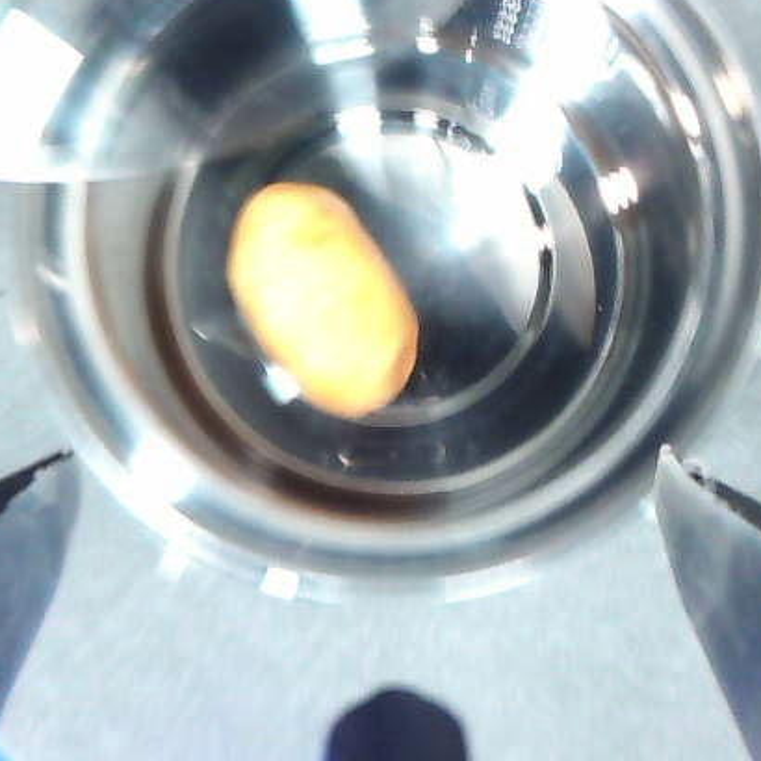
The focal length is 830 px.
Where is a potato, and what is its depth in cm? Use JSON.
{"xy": [322, 323], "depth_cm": 28.1}
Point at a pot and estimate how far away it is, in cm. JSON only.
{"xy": [708, 316], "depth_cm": 26.6}
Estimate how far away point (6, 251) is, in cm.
40.1
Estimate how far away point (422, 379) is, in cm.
37.2
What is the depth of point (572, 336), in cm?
35.5
